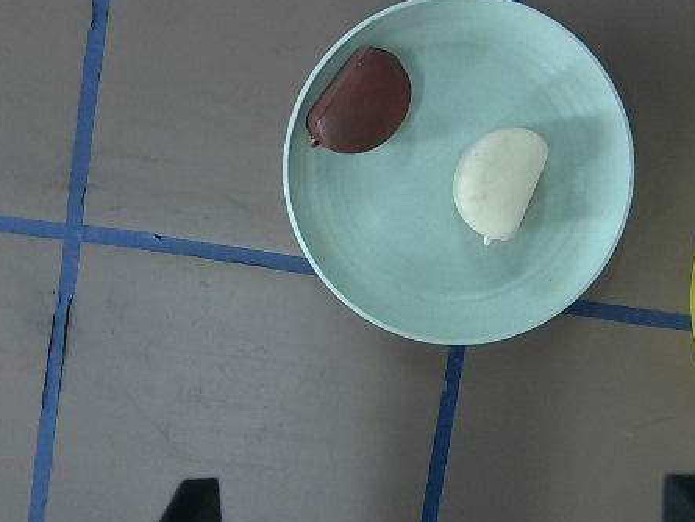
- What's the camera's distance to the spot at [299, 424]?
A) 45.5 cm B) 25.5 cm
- A
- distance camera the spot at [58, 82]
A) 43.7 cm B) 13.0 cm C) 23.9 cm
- A
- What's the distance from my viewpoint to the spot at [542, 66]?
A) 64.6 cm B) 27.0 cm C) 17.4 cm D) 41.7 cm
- D
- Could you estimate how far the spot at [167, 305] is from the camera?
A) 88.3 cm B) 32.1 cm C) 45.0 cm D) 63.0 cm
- C
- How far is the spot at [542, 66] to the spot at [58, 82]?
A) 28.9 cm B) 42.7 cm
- A
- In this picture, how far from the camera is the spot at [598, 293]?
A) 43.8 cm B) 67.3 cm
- A
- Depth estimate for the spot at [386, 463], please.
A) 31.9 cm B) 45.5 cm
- B
